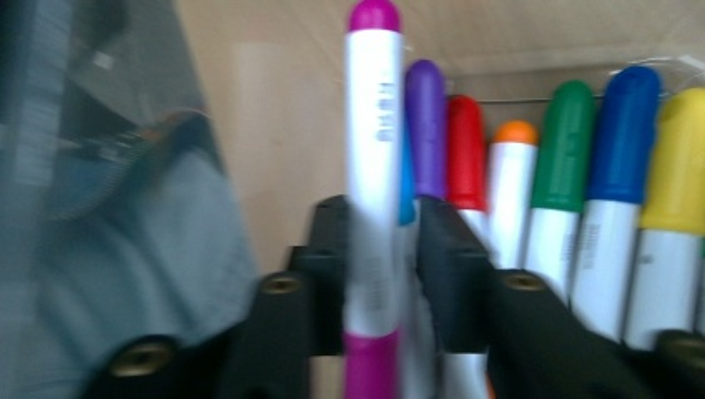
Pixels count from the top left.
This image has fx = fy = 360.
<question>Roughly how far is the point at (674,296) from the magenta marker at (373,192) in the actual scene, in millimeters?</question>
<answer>101 mm</answer>
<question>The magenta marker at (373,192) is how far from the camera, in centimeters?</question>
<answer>9.3 cm</answer>
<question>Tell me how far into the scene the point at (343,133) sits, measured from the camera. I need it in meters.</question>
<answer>0.170 m</answer>
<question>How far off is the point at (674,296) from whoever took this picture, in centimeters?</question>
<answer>11.1 cm</answer>
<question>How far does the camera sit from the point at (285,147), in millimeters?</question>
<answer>178 mm</answer>
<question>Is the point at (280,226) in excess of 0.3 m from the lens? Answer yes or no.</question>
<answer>no</answer>
